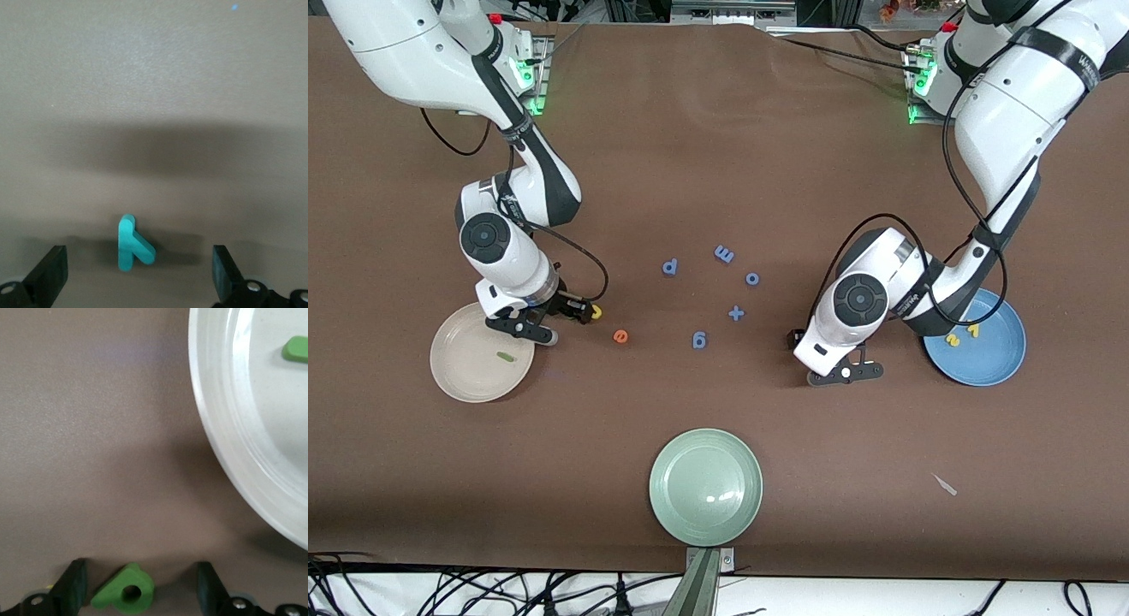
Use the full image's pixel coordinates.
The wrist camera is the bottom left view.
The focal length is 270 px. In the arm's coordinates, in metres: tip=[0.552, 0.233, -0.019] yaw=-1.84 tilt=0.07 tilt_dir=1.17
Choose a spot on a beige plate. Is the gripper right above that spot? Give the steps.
Beige plate: pixel (230, 446)
Going straight down, the gripper lands at: (143, 573)
Offset right in the picture: about 0.043 m
Offset up in the picture: about 0.076 m
Picture right, in the arm's axes = (cos(yaw), sin(yaw)) = (cos(-1.84), sin(-1.84)) = (-0.266, -0.964)
Picture up, in the arm's axes = (-sin(yaw), cos(yaw)) = (0.964, -0.266)
Move = offset right * picture right + offset up * picture up = 0.043 * (-0.266, -0.964) + 0.076 * (0.964, -0.266) = (0.062, -0.062) m
Goal = tip + move = (0.552, 0.233) + (0.062, -0.062) = (0.614, 0.171) m
Length of the move = sqrt(0.062^2 + (-0.062)^2) = 0.088 m
Lined up (within 0.02 m)? 0.088 >= 0.02, so no
